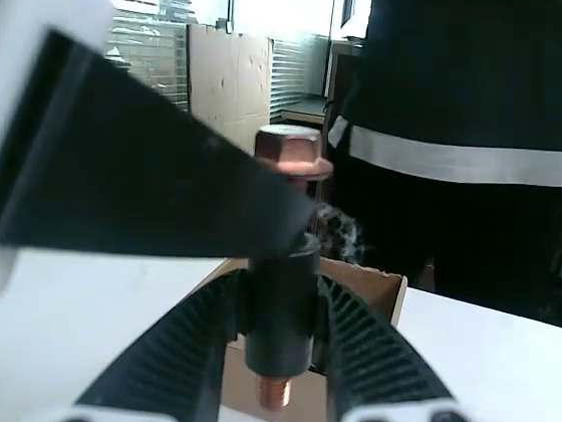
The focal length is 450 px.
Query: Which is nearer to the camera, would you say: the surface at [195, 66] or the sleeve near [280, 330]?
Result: sleeve near [280, 330]
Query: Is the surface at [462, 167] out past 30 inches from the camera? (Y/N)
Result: N.
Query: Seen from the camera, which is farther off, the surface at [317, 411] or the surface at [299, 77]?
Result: surface at [299, 77]
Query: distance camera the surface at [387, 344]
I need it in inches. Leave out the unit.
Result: 3.9
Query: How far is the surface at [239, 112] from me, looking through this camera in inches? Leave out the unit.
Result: 50.5
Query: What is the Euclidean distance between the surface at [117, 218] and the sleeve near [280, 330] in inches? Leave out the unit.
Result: 3.0
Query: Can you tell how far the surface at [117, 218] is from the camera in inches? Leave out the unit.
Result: 2.5
